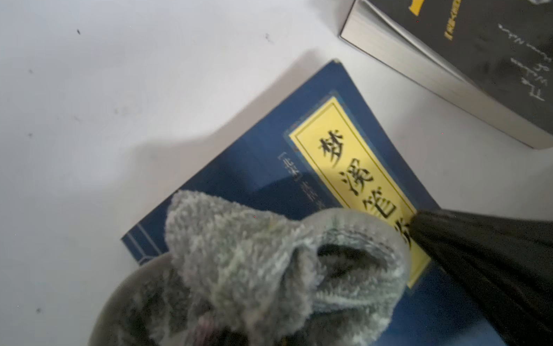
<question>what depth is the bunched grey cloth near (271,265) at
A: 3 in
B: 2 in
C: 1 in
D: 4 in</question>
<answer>A</answer>
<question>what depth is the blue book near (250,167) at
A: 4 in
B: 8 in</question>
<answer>A</answer>
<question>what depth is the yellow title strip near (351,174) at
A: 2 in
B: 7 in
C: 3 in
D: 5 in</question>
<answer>D</answer>
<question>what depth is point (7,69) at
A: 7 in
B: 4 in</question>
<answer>B</answer>
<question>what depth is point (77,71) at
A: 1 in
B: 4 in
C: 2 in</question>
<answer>B</answer>
